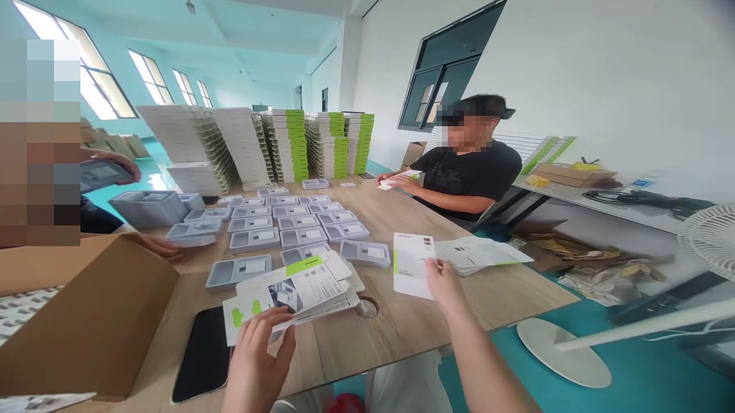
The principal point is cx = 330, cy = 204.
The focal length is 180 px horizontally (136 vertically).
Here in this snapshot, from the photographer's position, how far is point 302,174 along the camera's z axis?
103.3 centimetres

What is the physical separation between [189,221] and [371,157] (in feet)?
13.465

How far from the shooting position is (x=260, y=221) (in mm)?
645

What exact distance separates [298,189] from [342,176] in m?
0.339

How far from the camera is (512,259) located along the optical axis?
50.3 cm

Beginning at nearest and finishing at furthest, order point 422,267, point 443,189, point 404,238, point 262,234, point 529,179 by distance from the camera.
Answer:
point 422,267 → point 404,238 → point 262,234 → point 443,189 → point 529,179

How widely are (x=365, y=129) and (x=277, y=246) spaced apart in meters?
0.976

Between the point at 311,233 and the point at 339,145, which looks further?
the point at 339,145

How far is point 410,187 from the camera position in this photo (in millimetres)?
795

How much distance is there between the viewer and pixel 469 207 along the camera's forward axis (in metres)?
0.733

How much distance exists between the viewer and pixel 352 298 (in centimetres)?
37.0

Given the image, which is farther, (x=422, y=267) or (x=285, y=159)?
(x=285, y=159)

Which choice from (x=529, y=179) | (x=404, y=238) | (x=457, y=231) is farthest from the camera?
(x=529, y=179)

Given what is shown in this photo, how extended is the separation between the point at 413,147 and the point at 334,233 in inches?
87.53

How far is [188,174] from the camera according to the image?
783 mm

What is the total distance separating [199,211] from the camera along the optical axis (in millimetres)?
695

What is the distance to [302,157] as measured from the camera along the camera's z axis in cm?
96.2

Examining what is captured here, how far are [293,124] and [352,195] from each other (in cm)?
53.4

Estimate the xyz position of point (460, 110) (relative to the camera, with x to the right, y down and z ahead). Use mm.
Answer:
(553, -530, 757)

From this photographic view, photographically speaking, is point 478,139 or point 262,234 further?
point 478,139

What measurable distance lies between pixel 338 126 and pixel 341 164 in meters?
0.272

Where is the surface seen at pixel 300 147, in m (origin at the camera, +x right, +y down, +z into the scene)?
(-0.156, -0.393, 0.928)

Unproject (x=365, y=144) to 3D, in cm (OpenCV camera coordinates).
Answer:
(21.5, -49.6, 111.3)
